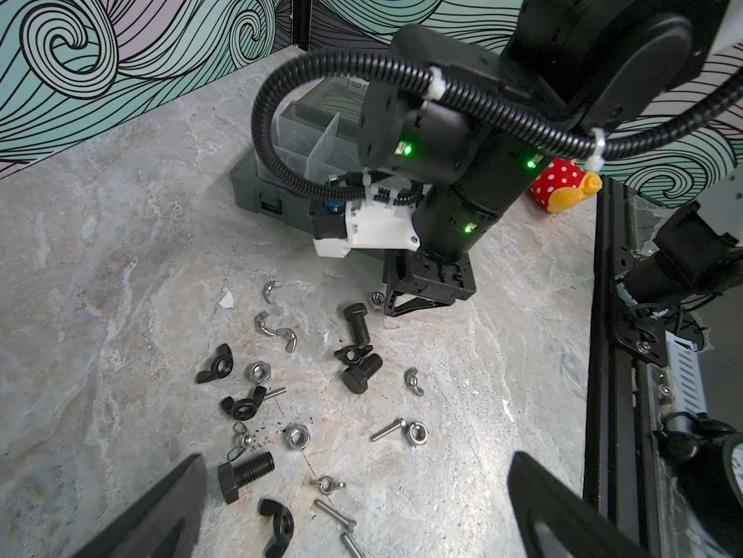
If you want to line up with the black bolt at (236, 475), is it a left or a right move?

Left.

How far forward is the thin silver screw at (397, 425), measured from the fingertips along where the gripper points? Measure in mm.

147 millimeters.

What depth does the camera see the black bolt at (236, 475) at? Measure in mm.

245 millimeters.

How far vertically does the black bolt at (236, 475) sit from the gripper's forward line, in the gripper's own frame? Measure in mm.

147 millimeters down.

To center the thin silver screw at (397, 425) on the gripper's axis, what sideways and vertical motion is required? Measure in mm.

36 millimeters right / 158 millimeters down.

